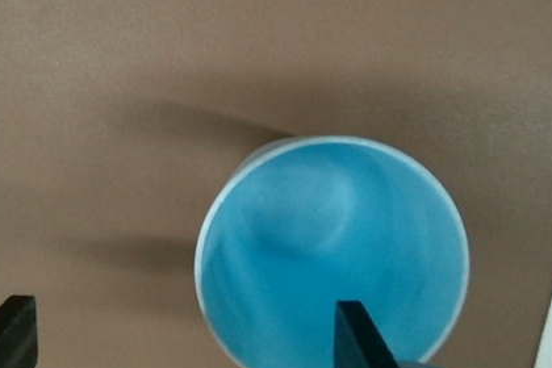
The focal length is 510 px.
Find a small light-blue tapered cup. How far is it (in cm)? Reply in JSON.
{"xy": [326, 220], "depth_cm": 22.5}
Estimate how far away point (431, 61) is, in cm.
22.0
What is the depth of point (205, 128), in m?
0.22
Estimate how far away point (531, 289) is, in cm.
22.9
